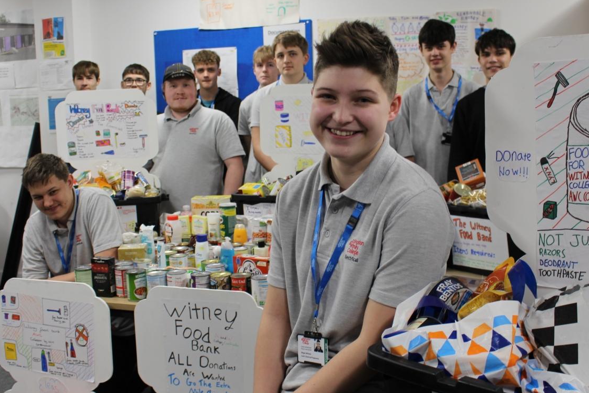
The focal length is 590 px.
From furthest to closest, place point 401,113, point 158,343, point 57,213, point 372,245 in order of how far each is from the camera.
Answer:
1. point 401,113
2. point 57,213
3. point 158,343
4. point 372,245

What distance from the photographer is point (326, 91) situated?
1.39m

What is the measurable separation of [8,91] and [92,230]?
11.2ft

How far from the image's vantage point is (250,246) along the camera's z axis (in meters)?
2.44

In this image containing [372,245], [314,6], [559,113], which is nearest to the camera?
[559,113]

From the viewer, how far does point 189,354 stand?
2.07 meters

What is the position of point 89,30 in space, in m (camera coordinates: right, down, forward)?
(-1.80, -1.47, 5.32)

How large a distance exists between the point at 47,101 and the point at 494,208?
15.9 ft

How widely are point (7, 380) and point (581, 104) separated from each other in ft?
11.3

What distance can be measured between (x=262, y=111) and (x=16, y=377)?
1.65 metres

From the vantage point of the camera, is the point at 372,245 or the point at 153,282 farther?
the point at 153,282

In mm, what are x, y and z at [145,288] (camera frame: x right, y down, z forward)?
(-581, 361, 2343)

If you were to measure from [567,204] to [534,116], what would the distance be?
175 millimetres

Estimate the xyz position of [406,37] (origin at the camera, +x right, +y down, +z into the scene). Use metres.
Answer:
(0.84, -1.19, 4.41)

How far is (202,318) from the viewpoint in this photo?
2.04 m

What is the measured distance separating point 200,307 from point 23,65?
4.28 metres

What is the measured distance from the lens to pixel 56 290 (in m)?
2.26

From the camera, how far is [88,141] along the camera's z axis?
351 centimetres

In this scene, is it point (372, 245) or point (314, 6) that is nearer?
point (372, 245)

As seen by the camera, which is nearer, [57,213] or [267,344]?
[267,344]

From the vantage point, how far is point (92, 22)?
5.33 metres

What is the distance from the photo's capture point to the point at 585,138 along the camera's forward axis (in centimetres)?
104

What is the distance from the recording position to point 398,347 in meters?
0.96
